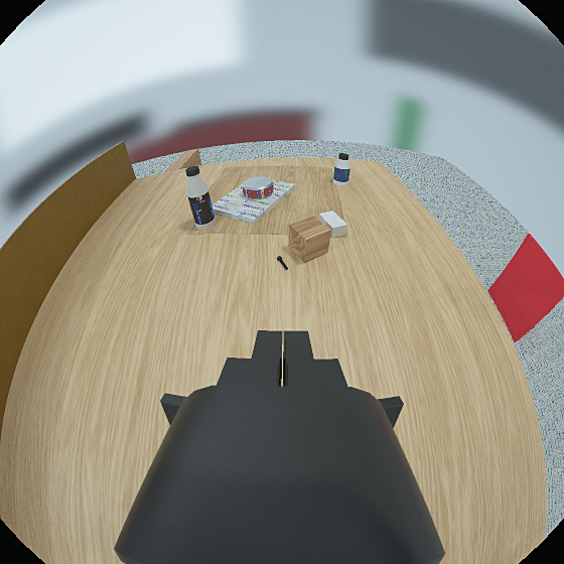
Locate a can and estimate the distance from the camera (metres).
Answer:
[258,187], 0.553 metres

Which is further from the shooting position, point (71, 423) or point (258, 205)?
point (258, 205)

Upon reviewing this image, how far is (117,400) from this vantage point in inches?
10.10

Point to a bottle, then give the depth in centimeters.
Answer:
(199,198), 46.0 centimeters

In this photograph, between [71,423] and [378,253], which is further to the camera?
[378,253]

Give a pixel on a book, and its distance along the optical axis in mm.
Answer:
(250, 206), 554 mm

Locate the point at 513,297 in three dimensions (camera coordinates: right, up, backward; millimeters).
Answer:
(1914, -129, -1199)

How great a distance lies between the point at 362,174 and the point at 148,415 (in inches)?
35.38

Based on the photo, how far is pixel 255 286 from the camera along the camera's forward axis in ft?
1.32

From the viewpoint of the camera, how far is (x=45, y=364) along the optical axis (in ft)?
0.90

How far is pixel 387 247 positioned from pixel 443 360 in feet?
0.89

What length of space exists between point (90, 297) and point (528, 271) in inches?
95.60

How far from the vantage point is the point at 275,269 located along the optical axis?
428 mm

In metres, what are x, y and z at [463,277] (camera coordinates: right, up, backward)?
(0.412, 0.010, -0.404)

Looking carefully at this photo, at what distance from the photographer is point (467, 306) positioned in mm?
354

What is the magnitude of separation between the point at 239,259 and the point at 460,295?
1.533ft

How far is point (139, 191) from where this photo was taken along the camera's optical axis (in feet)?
2.39

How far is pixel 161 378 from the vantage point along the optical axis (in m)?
0.29

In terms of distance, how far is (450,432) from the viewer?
214mm

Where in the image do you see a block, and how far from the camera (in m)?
(309,238), 0.396 m

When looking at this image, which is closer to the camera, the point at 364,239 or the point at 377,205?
the point at 364,239
